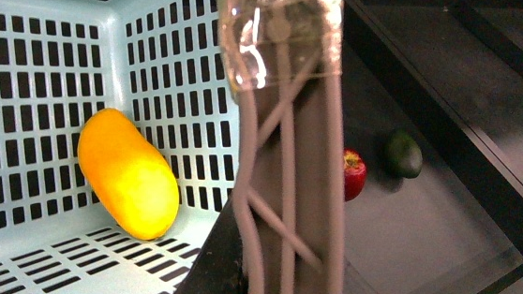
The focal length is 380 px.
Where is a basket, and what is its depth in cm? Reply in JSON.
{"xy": [18, 80], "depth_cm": 28.7}
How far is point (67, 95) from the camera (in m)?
0.313
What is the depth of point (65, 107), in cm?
31.1
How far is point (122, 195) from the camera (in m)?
0.279
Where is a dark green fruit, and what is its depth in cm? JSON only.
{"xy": [403, 155], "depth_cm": 68.3}
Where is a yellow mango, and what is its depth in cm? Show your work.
Position in the image: (127, 174)
Endpoints: (86, 122), (170, 227)
Size in the image = √((170 - 86)² + (227 - 122)²) = 134 px
Real size ≈ 11.0 cm
Depth = focal length × real size / size in the image = 380 × 11.0 / 134 = 31.2 cm
